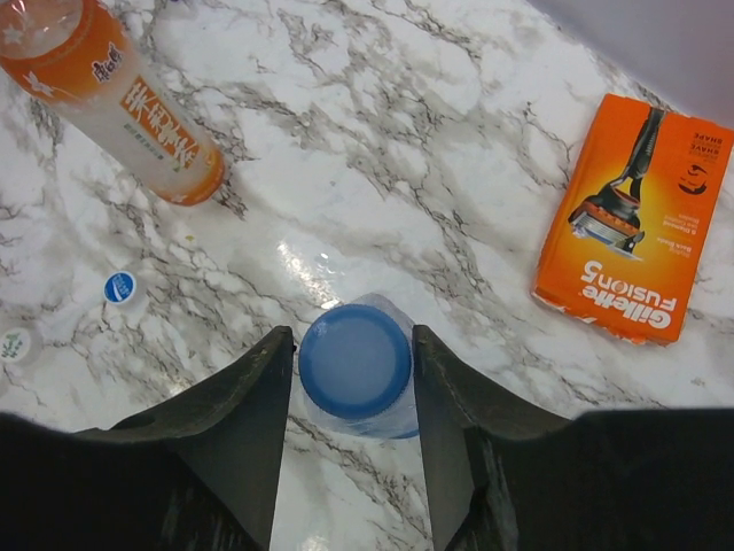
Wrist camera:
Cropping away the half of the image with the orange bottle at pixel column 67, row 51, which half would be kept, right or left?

right

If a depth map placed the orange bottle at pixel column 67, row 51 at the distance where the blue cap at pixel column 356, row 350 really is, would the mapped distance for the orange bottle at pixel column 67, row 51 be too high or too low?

too low

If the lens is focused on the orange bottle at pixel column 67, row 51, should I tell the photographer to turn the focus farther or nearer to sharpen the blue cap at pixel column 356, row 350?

nearer

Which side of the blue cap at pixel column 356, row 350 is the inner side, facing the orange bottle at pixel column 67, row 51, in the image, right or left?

left

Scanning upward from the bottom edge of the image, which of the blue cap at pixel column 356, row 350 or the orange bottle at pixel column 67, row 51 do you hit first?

the blue cap

